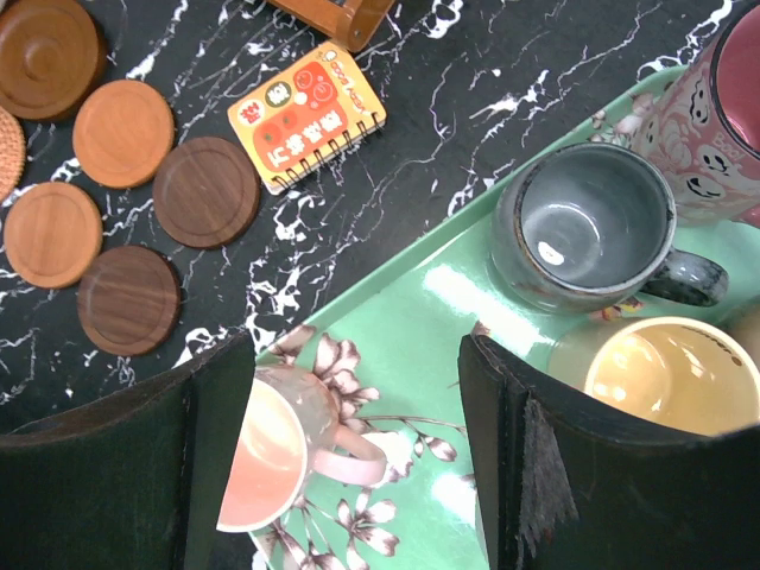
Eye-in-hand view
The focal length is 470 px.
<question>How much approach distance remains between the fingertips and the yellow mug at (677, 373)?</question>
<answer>~5.6 centimetres</answer>
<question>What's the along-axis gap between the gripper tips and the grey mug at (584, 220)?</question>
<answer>~14.9 centimetres</answer>
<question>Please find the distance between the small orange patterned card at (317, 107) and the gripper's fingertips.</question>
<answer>~25.5 centimetres</answer>
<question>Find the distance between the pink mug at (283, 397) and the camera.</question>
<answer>~25.8 centimetres</answer>
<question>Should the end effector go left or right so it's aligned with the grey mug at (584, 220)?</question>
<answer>Right</answer>
